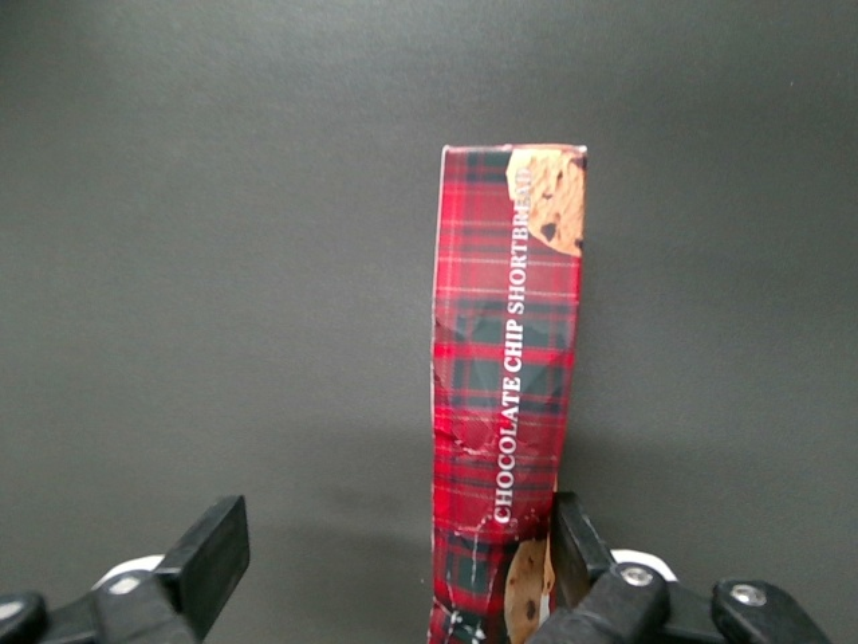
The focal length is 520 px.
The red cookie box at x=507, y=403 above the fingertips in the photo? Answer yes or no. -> Yes
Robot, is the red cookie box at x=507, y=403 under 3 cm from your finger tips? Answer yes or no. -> No
